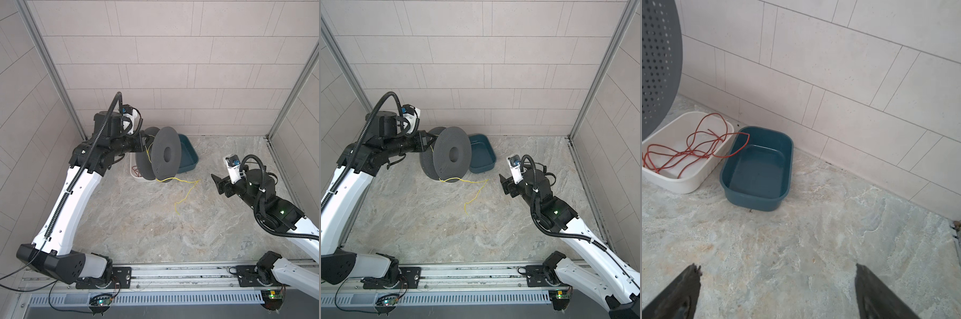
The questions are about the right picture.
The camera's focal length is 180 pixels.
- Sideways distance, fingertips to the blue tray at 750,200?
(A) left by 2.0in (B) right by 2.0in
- (A)
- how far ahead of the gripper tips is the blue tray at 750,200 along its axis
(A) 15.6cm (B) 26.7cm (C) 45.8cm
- (B)
